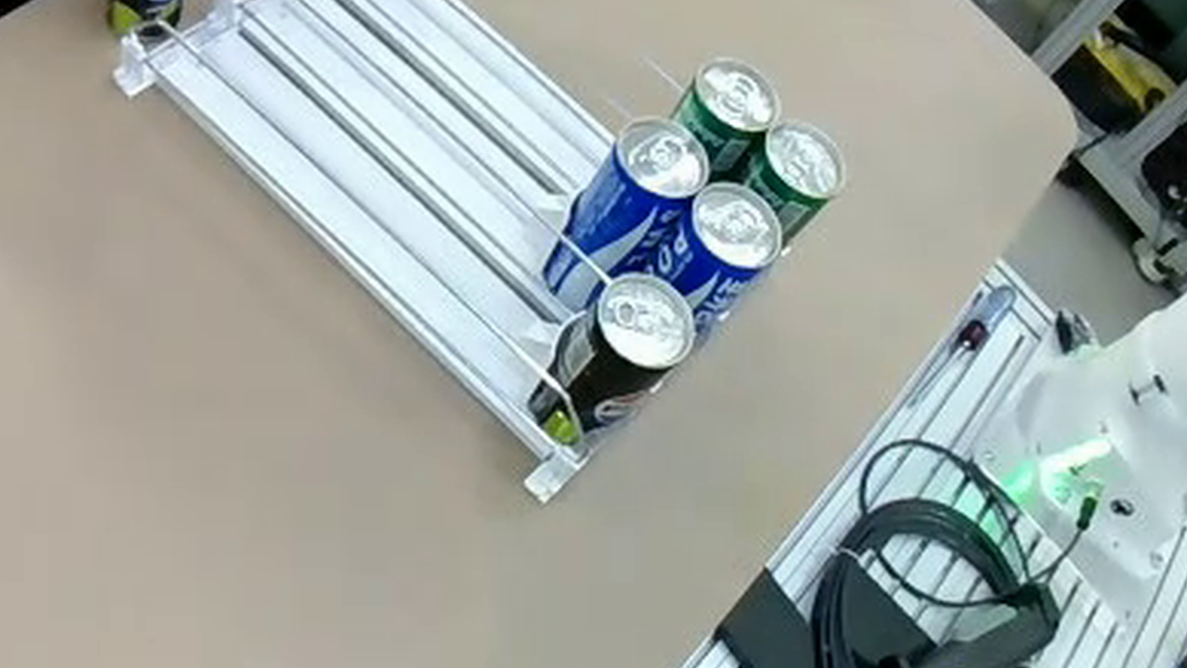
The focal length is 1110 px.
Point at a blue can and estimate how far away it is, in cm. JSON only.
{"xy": [654, 169], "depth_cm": 55.2}
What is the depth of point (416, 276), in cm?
64.8
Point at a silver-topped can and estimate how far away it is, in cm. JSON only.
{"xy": [727, 108], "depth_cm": 58.1}
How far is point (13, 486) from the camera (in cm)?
54.9
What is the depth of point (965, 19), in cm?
92.0
